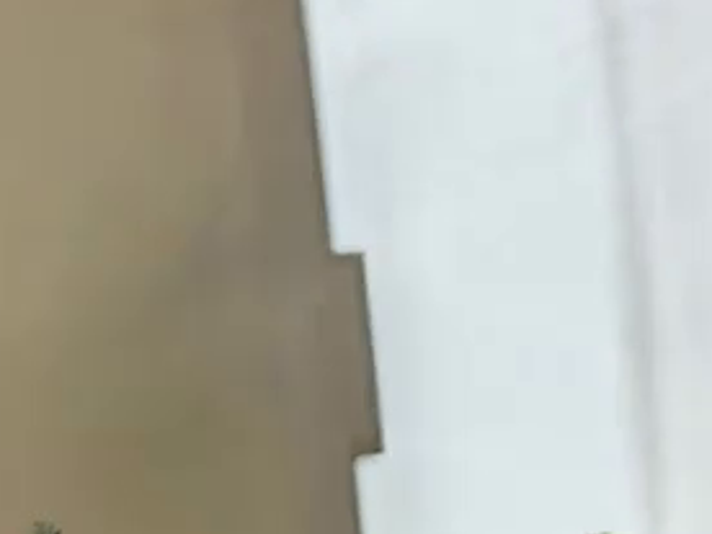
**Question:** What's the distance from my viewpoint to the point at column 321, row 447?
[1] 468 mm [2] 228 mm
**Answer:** 1

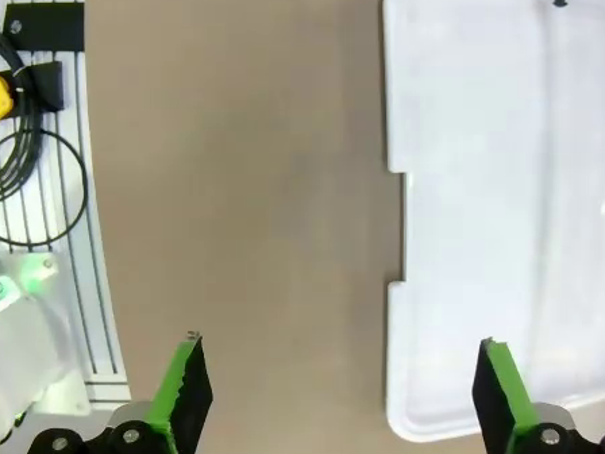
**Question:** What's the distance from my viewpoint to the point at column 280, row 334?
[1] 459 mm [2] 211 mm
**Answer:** 1

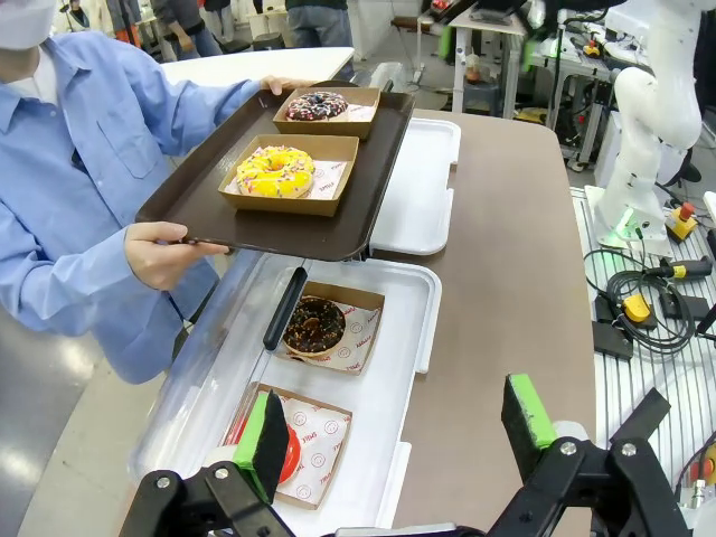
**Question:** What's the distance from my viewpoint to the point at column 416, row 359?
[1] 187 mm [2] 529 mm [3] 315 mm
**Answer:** 2

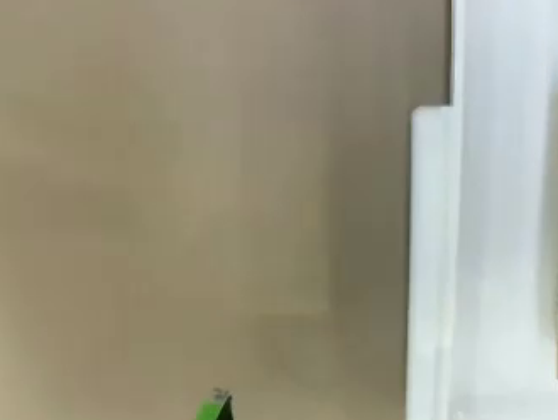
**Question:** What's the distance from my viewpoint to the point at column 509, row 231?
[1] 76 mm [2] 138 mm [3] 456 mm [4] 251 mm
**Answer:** 4

